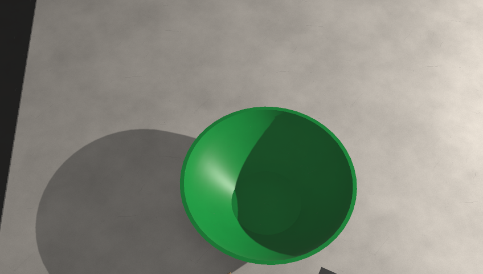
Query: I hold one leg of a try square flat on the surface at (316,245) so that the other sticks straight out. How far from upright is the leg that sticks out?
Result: About 56 degrees.
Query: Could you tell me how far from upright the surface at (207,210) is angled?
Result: About 45 degrees.
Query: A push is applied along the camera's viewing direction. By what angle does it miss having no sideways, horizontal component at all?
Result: About 31 degrees.
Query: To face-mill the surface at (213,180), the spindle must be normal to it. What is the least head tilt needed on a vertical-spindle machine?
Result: About 43 degrees.
